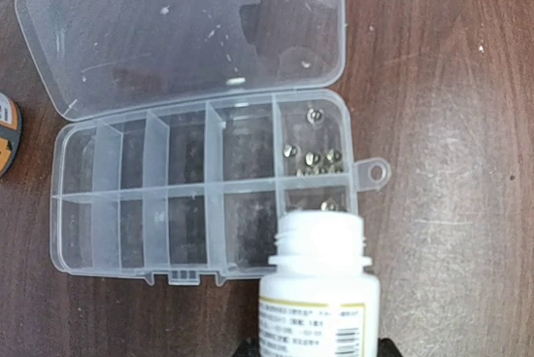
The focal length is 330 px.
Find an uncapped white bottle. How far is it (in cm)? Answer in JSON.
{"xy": [315, 333], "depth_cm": 7.1}
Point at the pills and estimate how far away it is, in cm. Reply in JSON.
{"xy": [312, 160], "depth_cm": 12.8}
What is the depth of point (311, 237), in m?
0.082
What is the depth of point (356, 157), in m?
0.129
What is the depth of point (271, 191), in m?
0.127
